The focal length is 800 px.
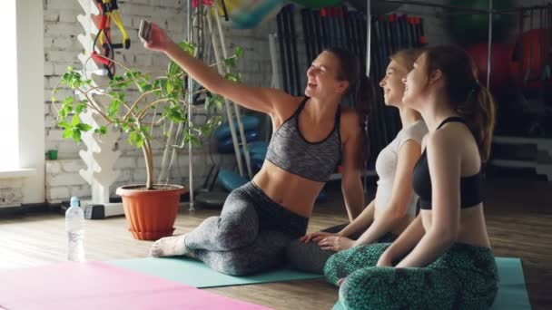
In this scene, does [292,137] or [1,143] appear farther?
[1,143]

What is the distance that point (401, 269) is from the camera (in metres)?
2.24

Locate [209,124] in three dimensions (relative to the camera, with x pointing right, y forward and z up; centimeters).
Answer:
(-37, 441, 17)

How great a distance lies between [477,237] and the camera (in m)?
2.32

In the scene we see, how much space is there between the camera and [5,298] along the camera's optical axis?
2.71 m

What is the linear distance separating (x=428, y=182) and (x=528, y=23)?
20.2 ft

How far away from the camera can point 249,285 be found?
3.00m

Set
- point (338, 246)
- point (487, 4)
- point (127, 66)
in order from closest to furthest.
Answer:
point (338, 246)
point (127, 66)
point (487, 4)

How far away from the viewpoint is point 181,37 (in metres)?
5.69

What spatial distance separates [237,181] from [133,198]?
1503 mm

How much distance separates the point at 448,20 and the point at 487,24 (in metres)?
0.40

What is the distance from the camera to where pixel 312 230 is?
4.41 meters

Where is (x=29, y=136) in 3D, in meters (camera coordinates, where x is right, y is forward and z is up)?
(-1.53, 4.98, 0.12)

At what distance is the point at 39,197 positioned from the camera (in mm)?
5062

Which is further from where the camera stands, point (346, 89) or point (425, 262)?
point (346, 89)

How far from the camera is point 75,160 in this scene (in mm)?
5152

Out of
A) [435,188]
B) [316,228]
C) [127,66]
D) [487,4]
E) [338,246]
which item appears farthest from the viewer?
[487,4]

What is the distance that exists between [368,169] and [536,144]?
6.35ft

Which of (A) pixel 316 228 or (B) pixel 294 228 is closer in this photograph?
(B) pixel 294 228

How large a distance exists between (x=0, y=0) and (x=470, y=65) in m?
3.48

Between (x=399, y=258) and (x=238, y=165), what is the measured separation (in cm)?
330

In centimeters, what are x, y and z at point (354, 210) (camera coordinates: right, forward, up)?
(32, 325, -23)

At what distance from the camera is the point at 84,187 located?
523 cm
